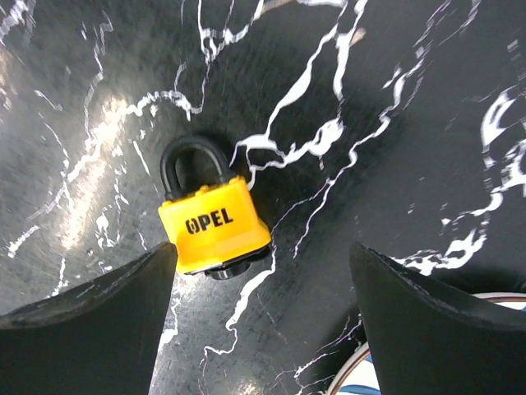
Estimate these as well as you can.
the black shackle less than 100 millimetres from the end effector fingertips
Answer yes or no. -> yes
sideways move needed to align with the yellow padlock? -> 23 millimetres to the left
